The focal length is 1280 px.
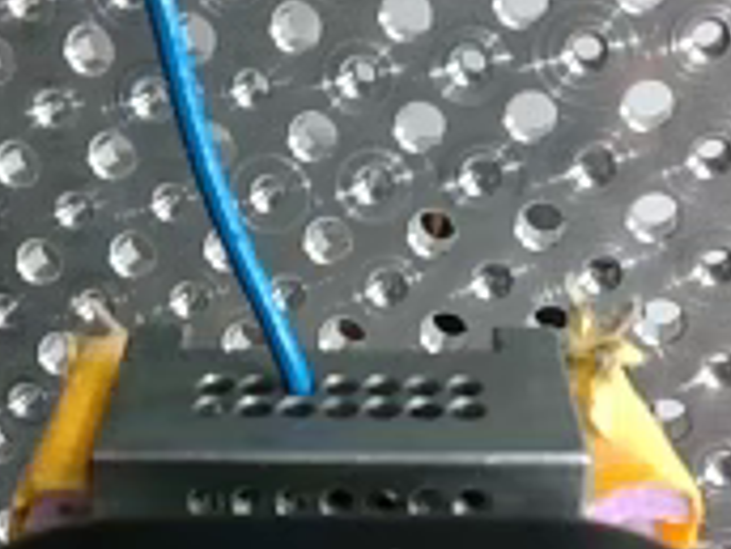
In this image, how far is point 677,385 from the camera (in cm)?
23.7

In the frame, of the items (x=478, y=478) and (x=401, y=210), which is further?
(x=401, y=210)

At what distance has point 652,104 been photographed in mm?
224

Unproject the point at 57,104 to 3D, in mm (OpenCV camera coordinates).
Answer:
(-59, -32, 246)

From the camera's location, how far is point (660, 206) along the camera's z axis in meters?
0.228

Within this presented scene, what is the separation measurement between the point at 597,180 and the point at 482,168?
0.020 meters

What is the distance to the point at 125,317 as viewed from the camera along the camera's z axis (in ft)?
0.838

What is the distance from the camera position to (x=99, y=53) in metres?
0.241

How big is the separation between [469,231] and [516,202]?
1.0 cm

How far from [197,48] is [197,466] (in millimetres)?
144

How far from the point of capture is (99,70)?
241mm

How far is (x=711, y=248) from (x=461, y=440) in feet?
0.440

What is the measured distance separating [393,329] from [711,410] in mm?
61

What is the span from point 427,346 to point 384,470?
13.9cm

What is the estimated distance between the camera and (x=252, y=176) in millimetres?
241

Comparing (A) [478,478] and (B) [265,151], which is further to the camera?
(B) [265,151]

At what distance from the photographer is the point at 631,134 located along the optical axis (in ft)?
0.740

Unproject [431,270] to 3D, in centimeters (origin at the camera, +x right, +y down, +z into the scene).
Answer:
(1.2, -0.1, 23.9)

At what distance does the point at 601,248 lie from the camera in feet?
0.762

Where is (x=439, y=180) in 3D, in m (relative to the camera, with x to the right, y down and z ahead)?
(0.014, -0.017, 0.234)
